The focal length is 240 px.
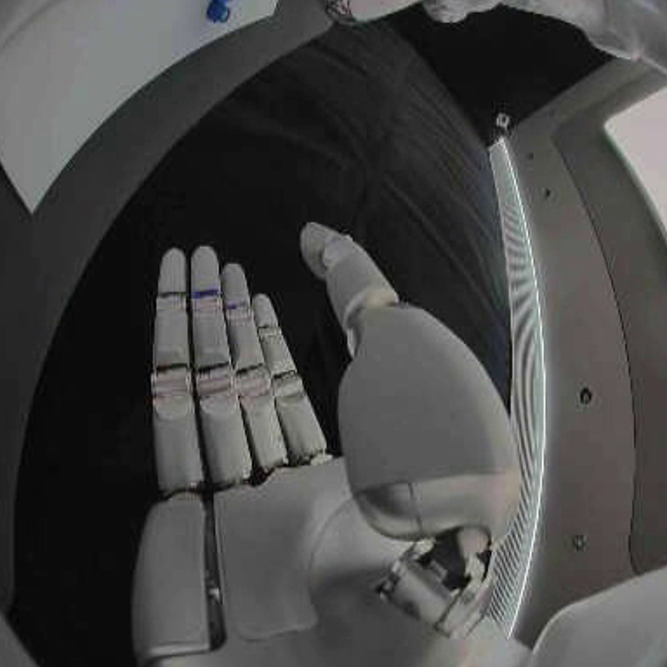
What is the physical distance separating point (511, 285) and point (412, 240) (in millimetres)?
1457

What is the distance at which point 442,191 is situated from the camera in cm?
130.0

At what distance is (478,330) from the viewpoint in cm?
126.0

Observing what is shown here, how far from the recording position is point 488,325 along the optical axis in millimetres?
1367

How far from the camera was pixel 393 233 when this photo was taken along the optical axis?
0.93 metres

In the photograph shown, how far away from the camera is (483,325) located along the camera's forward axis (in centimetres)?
131.8

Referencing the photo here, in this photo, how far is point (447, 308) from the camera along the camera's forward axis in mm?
1103

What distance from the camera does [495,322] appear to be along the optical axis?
4.737 feet

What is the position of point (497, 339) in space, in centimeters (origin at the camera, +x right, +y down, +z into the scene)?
(116.3, 4.0, 141.8)

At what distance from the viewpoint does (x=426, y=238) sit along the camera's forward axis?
1.09 m

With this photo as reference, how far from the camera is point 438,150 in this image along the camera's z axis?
1.40 m

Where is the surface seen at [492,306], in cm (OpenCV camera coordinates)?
(114.6, -15.0, 145.2)

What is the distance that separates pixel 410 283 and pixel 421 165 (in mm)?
702

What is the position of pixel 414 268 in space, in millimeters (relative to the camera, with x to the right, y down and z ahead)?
(361, -232, 989)
